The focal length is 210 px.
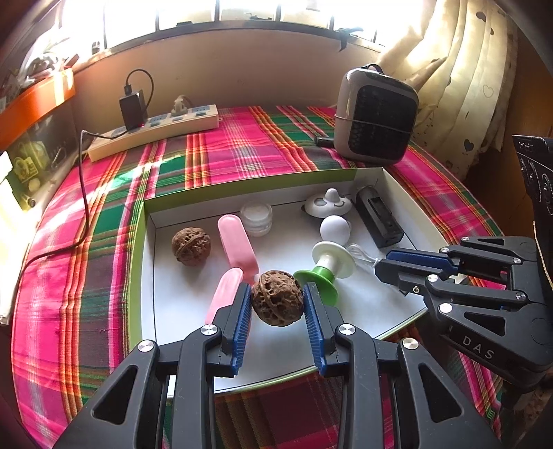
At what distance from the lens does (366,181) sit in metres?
0.212

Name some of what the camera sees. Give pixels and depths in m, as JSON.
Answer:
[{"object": "walnut", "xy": [277, 297], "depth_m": 0.103}]

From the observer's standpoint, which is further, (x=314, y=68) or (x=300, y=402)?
(x=314, y=68)

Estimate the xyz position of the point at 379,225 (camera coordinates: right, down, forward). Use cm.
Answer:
(9.0, -0.8, 17.3)

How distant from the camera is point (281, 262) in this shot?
162mm

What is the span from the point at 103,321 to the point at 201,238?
0.355 ft

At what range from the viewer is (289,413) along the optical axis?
0.095 meters

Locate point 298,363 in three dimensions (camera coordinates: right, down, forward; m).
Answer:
(0.014, 0.080, 0.115)

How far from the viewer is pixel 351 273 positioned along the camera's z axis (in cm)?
14.0

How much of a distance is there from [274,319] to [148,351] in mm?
65

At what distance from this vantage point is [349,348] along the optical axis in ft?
0.225

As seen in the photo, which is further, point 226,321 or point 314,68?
point 314,68

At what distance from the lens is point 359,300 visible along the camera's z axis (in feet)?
0.476

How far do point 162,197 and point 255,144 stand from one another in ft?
0.584

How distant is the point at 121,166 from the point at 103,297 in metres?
0.213

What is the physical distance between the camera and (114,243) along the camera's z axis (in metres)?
0.160

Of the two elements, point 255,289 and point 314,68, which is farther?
point 314,68

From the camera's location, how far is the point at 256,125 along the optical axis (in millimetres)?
333
